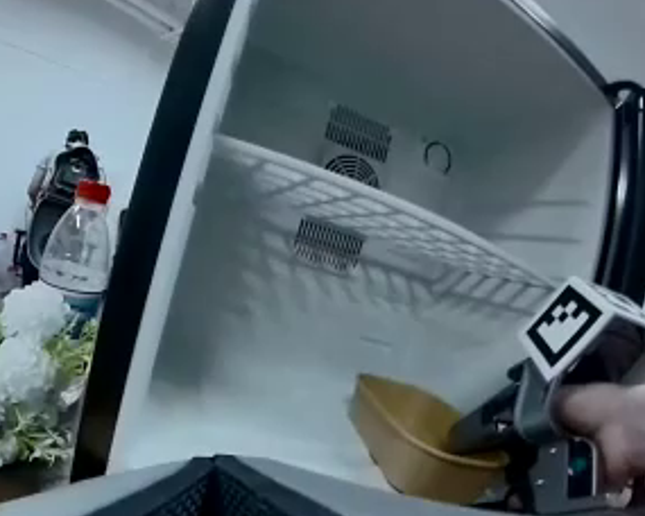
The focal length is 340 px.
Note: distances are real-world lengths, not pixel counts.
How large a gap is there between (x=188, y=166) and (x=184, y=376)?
239 millimetres

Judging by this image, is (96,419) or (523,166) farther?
(523,166)

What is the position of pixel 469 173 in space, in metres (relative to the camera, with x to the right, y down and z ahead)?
(0.209, -0.119, 0.490)

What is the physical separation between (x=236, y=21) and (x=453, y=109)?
13.54 inches

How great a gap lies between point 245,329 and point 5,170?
292.3cm

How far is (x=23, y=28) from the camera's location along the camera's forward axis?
1.83 meters

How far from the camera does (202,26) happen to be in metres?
0.16

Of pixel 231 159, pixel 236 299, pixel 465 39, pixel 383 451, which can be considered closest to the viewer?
pixel 231 159

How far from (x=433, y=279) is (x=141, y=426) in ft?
1.39

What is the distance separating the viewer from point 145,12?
250.2 centimetres

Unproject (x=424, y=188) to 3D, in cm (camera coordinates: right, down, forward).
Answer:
(14.1, -9.4, 48.5)

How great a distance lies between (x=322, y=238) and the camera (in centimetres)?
43.2

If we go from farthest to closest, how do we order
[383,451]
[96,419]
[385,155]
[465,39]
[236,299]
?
[385,155] > [236,299] > [465,39] > [383,451] > [96,419]

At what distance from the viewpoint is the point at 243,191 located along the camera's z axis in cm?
38.4

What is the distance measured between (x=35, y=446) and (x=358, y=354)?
0.39 metres

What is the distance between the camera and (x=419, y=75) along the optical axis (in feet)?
1.26

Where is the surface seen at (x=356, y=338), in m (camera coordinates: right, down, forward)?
(0.048, 0.107, 0.463)

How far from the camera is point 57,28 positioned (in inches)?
81.10

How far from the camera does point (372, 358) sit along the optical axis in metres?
0.48

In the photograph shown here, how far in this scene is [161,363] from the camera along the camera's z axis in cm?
32.1

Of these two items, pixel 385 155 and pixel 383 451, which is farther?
pixel 385 155

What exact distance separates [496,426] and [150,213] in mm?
295

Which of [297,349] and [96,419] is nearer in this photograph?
[96,419]
